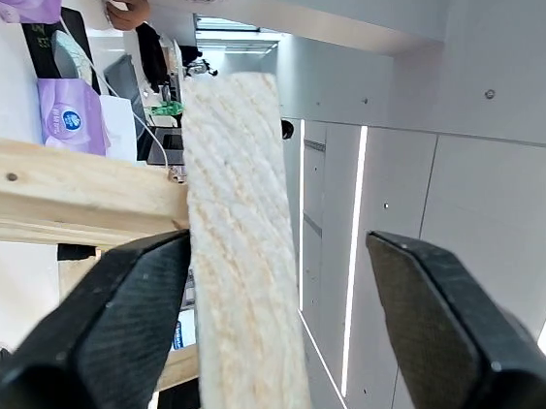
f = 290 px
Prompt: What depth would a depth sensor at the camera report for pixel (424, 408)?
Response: about 6.3 centimeters

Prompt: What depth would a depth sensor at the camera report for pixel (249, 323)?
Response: about 7.5 centimeters

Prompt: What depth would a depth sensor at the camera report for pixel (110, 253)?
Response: about 6.8 centimeters

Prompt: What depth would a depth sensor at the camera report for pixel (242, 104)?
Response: about 9.3 centimeters

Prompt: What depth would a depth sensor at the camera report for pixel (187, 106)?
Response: about 9.1 centimeters

